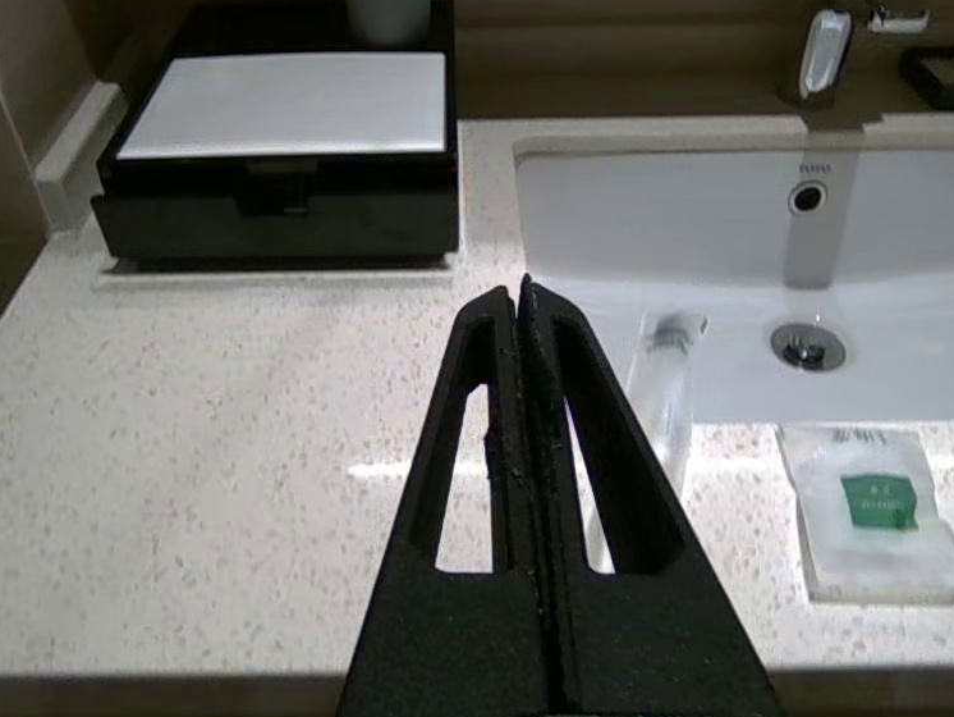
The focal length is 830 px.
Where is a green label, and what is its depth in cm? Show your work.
Pixel: (872, 510)
Edges: (847, 501), (917, 501)
Span in pixels = 917 − 847 = 70 px
Physical span ≈ 2.9 cm
Distance = focal length × physical span / span in pixels = 830 × 2.9 / 70 = 34.4 cm
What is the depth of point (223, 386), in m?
0.444
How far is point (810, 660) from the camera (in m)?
0.326
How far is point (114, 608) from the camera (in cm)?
34.9
